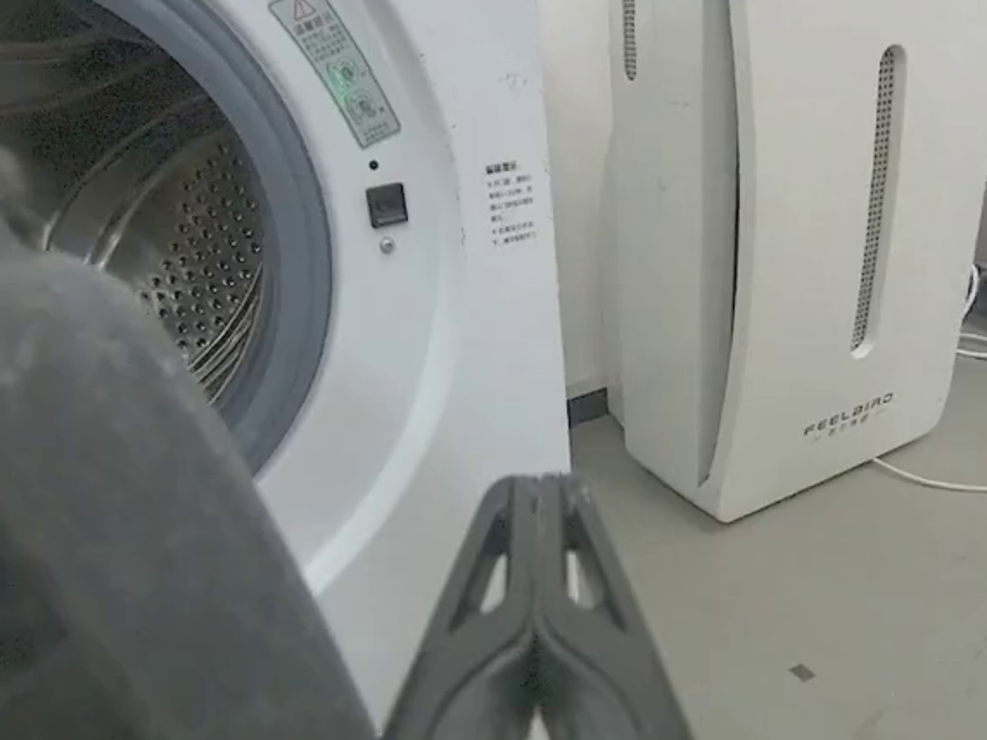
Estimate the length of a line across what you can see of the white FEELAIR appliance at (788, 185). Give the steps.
Physical size ≈ 41.0 cm
Endpoints: (607, 185), (982, 185)
Size in pixels = 982 - 607 = 375 px
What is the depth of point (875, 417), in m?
1.023
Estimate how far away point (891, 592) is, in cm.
87.4
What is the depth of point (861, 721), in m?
0.736
